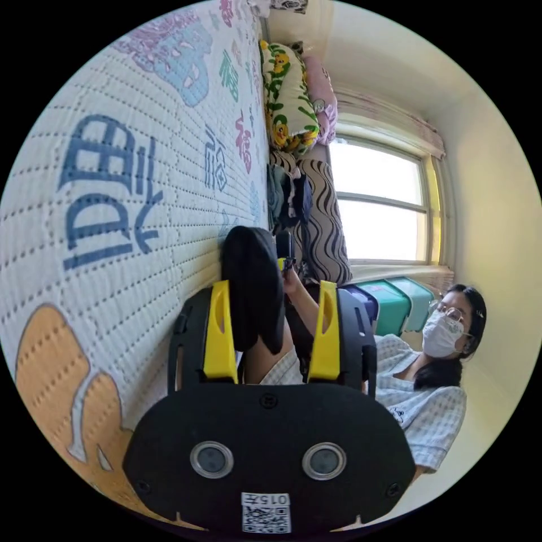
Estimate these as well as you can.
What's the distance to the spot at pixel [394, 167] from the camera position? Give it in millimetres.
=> 1301 mm.
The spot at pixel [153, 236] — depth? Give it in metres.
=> 0.072 m.
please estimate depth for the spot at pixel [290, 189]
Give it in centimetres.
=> 78.9 cm.
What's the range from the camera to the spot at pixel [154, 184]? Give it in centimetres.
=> 6.5 cm.
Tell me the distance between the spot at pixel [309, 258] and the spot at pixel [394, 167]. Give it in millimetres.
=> 1681 mm.
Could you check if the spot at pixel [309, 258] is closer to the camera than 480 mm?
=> No.
